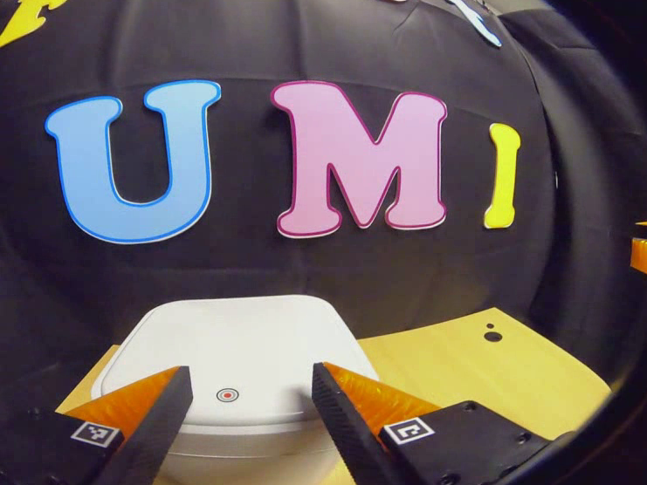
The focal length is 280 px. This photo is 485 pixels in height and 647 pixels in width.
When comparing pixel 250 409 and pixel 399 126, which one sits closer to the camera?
pixel 250 409

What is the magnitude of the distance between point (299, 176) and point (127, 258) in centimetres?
36.1

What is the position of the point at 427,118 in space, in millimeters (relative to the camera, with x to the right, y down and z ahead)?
(218, -265, 470)

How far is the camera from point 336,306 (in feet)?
1.987

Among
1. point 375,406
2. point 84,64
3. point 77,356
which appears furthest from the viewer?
point 77,356

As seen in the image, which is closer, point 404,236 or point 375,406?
point 375,406

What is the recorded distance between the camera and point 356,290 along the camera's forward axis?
59.8cm

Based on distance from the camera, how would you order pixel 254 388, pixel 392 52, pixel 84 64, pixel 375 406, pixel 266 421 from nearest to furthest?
pixel 375 406, pixel 266 421, pixel 254 388, pixel 84 64, pixel 392 52

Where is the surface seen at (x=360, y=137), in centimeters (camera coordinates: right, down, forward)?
(7.2, -20.4, 45.3)

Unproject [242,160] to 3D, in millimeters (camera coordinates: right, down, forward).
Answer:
(-127, -153, 420)

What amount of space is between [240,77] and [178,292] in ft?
1.535

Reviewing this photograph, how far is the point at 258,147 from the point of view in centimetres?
42.0

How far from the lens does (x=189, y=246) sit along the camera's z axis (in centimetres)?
45.2

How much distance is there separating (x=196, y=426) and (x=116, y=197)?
0.435m

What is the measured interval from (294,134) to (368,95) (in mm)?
165

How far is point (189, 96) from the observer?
1.153ft

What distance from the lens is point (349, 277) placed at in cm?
57.7

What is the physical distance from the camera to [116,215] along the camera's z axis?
1.257 ft

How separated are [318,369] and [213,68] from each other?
48.3 cm

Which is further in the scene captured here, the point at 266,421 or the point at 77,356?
the point at 77,356

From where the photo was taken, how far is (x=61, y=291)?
0.405 m

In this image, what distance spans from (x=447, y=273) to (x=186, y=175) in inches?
24.91

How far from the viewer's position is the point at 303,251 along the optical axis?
519mm
